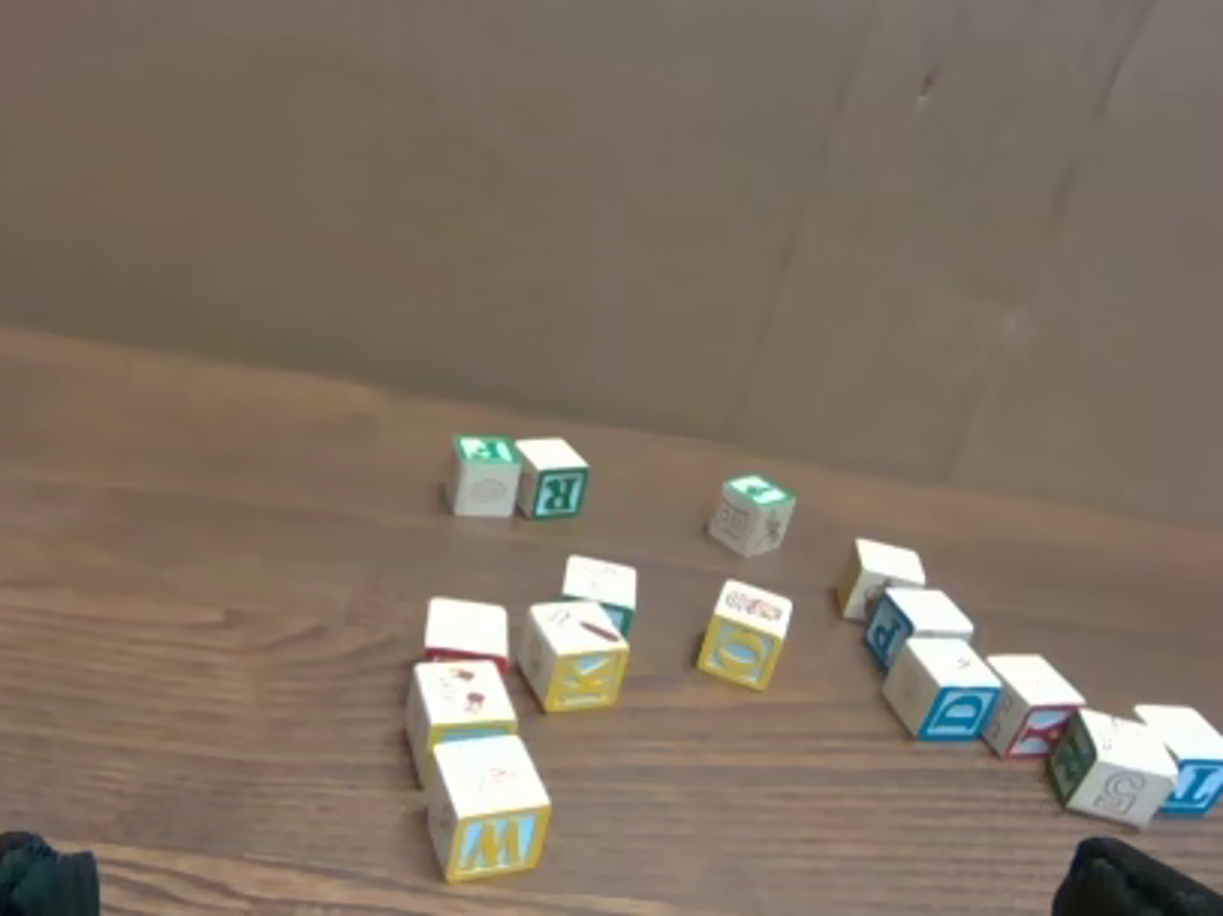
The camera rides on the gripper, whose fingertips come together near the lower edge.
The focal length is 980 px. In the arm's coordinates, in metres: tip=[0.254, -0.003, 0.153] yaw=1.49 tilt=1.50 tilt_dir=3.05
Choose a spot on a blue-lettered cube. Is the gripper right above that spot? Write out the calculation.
Blue-lettered cube: at (1200, 748)
Going straight down, the gripper lands: below the image
Offset right in the image ≈ 0.288 m
Offset up in the image ≈ 0.222 m
Image right, in the arm's axes = (cos(yaw), sin(yaw)) = (cos(1.49), sin(1.49)) = (0.081, 0.997)
Image up, in the arm's axes = (-sin(yaw), cos(yaw)) = (-0.997, 0.081)
Move = offset right · image right + offset up · image up = 0.288 · (0.081, 0.997) + 0.222 · (-0.997, 0.081) = (-0.198, 0.305) m
Goal = tip + move = (0.254, -0.003) + (-0.198, 0.305) = (0.056, 0.302) m
Distance to move = √((-0.198)² + 0.305²) = 0.364 m
Lined up (within 0.02 m)? 0.364 ≥ 0.02, so no
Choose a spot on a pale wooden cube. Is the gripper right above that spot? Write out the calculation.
Pale wooden cube: at (489, 809)
Going straight down, the gripper lands: below the image
Offset right in the image ≈ 0.013 m
Offset up in the image ≈ 0.145 m
Image right, in the arm's axes = (cos(yaw), sin(yaw)) = (cos(1.49), sin(1.49)) = (0.081, 0.997)
Image up, in the arm's axes = (-sin(yaw), cos(yaw)) = (-0.997, 0.081)
Move = offset right · image right + offset up · image up = 0.013 · (0.081, 0.997) + 0.145 · (-0.997, 0.081) = (-0.144, 0.025) m
Goal = tip + move = (0.254, -0.003) + (-0.144, 0.025) = (0.110, 0.022) m
Distance to move = √((-0.144)² + 0.025²) = 0.146 m
Lined up (within 0.02 m)? 0.146 ≥ 0.02, so no
